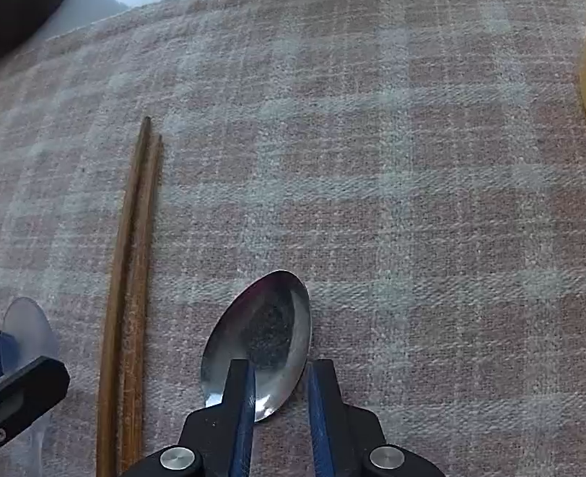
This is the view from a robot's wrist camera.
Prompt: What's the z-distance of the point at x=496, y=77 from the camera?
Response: That's 16 centimeters.

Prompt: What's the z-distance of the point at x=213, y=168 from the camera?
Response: That's 18 centimeters.

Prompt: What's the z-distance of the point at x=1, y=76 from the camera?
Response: That's 28 centimeters.

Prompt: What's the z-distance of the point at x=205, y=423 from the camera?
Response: That's 9 centimeters.

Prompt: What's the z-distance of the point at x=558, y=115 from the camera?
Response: That's 14 centimeters.

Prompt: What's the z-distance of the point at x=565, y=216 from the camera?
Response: That's 13 centimeters.

